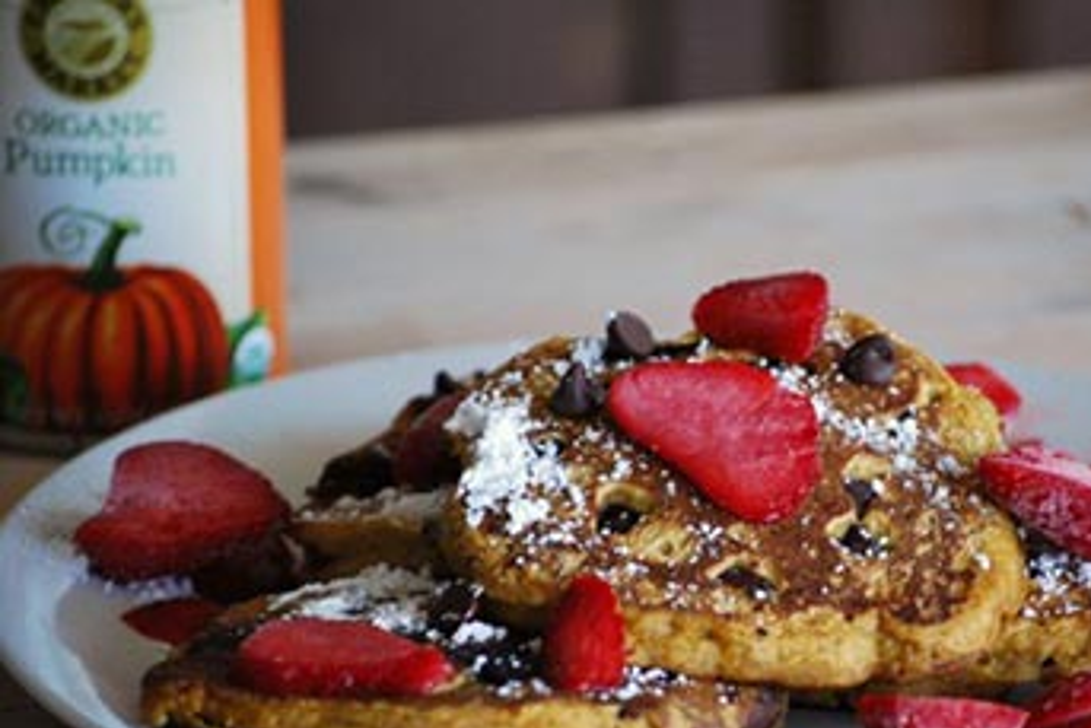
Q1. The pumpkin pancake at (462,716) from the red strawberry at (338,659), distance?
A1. Roughly 2.5 centimeters in a straight line.

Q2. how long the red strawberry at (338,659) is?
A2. Roughly 3.5 centimeters at its longest.

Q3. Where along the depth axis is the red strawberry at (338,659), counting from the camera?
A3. The red strawberry at (338,659) sits about 66.3 centimeters away.

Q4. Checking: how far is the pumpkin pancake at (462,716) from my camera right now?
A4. Depth: 65.1 centimeters.

